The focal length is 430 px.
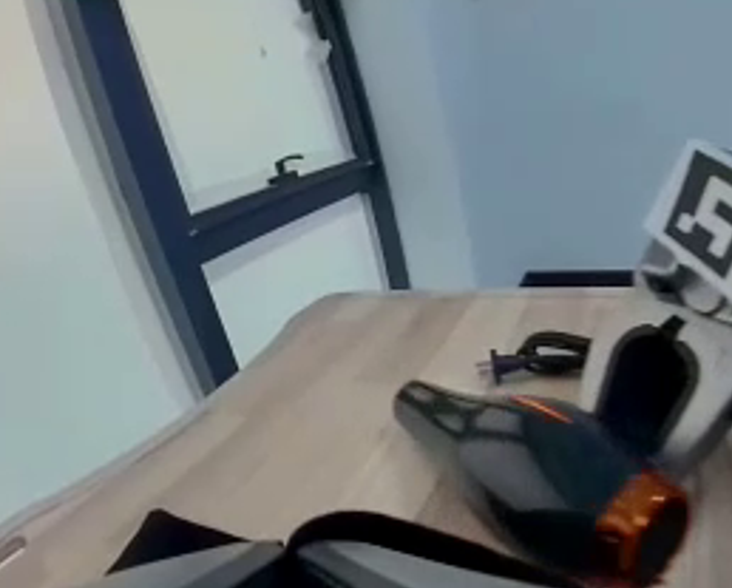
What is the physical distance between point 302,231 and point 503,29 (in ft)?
4.821

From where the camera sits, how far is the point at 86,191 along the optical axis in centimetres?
70.2

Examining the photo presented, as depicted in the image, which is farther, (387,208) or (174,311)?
(387,208)

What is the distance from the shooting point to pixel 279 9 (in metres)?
1.145

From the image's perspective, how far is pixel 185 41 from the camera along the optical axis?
0.865 m

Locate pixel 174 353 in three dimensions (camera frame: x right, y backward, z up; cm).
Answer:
(-41.5, -86.1, -12.8)

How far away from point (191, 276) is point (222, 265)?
0.134 meters

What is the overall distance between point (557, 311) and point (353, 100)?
3.621ft

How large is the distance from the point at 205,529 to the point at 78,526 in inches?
5.84

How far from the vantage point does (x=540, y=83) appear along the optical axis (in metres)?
1.867

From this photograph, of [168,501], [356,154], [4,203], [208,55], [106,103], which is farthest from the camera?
[356,154]

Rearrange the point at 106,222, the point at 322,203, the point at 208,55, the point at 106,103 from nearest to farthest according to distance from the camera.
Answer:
the point at 106,103, the point at 106,222, the point at 208,55, the point at 322,203

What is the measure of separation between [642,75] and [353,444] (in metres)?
2.075

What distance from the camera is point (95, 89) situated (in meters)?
0.653

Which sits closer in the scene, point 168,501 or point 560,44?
point 168,501

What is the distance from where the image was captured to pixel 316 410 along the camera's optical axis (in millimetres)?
441

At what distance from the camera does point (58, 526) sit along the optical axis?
0.310 metres

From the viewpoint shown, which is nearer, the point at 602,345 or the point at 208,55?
the point at 602,345

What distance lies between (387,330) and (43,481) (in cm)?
67.5

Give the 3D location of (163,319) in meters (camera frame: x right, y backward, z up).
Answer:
(-0.422, -0.824, -0.050)

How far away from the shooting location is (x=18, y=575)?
0.828ft

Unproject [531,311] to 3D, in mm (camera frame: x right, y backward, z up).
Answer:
(218, -559, -20)

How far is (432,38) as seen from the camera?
1272 mm
